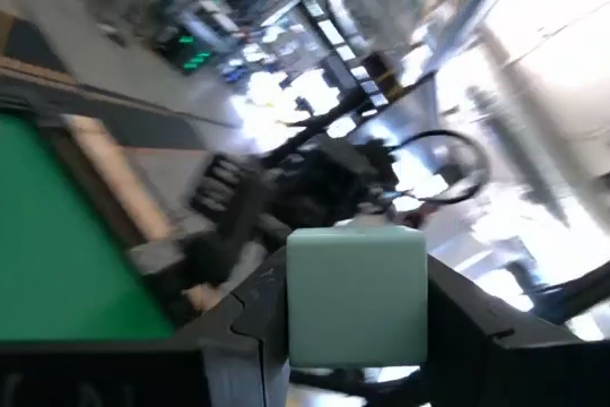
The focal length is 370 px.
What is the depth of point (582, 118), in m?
3.024
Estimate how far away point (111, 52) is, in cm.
335.0
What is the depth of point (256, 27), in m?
4.855
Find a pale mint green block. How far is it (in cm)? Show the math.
Position in the image: (357, 266)
Opposite edges: (357, 227), (357, 366)
Apparent size = 366 − 227 = 139 px
True size ≈ 3.0 cm
Depth = focal length × true size ÷ apparent size = 370 × 3.0 ÷ 139 = 8.0 cm
